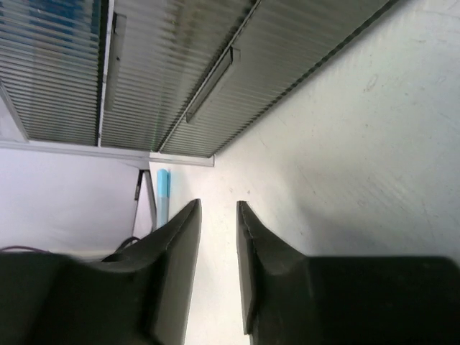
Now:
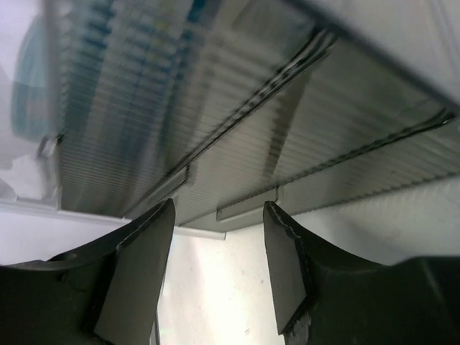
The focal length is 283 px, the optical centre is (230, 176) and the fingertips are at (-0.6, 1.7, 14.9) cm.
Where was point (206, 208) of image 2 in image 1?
[175, 113]
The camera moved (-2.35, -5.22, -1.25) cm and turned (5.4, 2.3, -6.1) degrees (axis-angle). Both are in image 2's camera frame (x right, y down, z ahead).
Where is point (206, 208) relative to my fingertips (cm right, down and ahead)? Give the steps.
Same point in image 1: (175, 113)
Lens distortion: small
Corrected for the turn = (175, 113) rotated by (-5.4, -2.3, 6.1) degrees = (170, 134)
Disparity in y = 134 - 208 = -74 px
Pixels from centre = 134 - 176 = -42 px
Depth = (focal length * move down - pixels from centre * move ahead) / disparity = (283 * (-5.22) - (-42) * (-1.25)) / (-74) = (-1477.26 - 52.5) / (-74) = -1529.76 / (-74) = 20.7 cm
Right of the camera = (x - centre x) * depth / focal length = (206 - 230) * 20.7 / 283 = -1.8 cm
Down from the camera = (y - centre y) * depth / focal length = (208 - 176) * 20.7 / 283 = 2.3 cm
Offset = (right, down, depth) - fingertips = (-1.8, 2.3, 20.7) - (-0.6, 1.7, 14.9) = (-1.2, 0.6, 5.8) cm
Between the fingers? no
